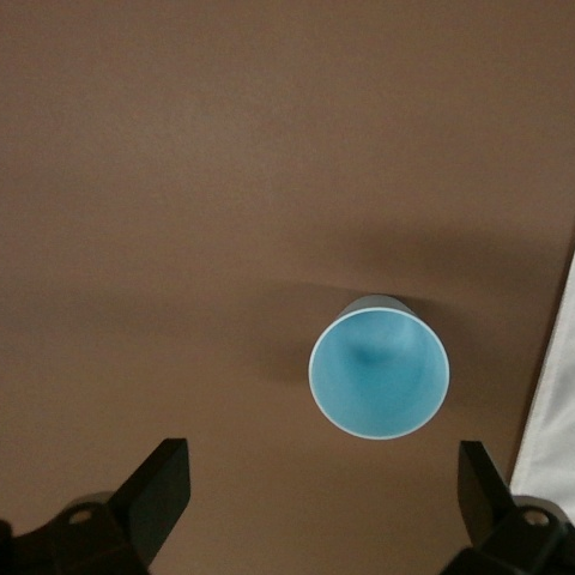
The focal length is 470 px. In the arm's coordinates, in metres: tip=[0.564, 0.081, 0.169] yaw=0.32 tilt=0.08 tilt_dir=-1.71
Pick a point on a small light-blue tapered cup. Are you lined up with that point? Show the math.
Small light-blue tapered cup: pixel (379, 365)
Where the gripper would land: (346, 342)
Gap right in the image ≈ 0.024 m
Gap up in the image ≈ -0.017 m
Image right, in the arm's axes = (cos(yaw), sin(yaw)) = (cos(0.32), sin(0.32)) = (0.949, 0.315)
Image up, in the arm's axes = (-sin(yaw), cos(yaw)) = (-0.315, 0.949)
Move = gap right × image right + gap up × image up = 0.024 × (0.949, 0.315) + (-0.017) × (-0.315, 0.949) = (0.028, -0.009) m
New position = tip + move = (0.564, 0.081) + (0.028, -0.009) = (0.592, 0.072) m
Distance to move = √(0.028² + (-0.009)²) = 0.029 m
Lined up (within 0.02 m)? 0.029 ≥ 0.02, so no
